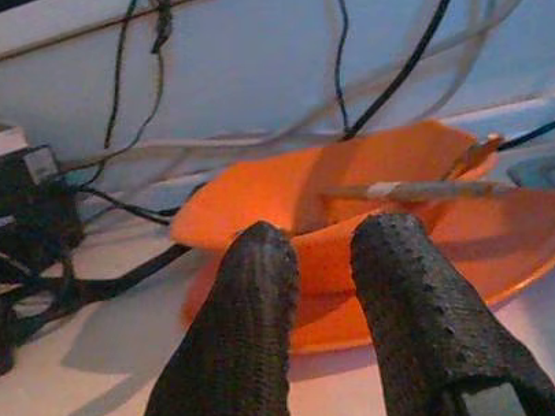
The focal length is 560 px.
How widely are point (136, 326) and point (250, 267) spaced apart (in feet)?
0.921

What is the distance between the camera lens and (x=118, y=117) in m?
0.546

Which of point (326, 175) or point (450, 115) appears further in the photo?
point (450, 115)

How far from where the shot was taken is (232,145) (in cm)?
52.0

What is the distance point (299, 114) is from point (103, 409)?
312mm

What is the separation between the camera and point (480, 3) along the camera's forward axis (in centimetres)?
43.5

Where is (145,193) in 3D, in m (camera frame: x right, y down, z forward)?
(-0.130, -0.014, 0.552)

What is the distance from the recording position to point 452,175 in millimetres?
273

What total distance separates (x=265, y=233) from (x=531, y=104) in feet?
1.460

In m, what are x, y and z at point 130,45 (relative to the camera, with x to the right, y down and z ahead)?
(-0.135, -0.150, 0.512)

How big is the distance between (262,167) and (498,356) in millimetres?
341

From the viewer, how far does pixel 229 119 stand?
1.699ft

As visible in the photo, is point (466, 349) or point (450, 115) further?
point (450, 115)

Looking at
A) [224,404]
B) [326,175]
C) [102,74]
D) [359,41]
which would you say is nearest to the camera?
[224,404]

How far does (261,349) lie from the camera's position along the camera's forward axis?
7.0 cm

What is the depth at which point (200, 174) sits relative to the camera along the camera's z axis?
1.771 feet

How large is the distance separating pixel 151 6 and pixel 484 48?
11.31 inches

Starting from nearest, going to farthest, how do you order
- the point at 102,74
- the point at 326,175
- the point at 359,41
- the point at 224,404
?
the point at 224,404 → the point at 326,175 → the point at 359,41 → the point at 102,74

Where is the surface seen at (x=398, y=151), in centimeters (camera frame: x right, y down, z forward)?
(8.2, -3.9, 37.7)

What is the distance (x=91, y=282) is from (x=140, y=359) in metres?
0.121

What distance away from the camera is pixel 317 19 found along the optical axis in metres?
0.465

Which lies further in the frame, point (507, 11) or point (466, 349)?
point (507, 11)

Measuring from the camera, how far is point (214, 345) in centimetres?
7.1
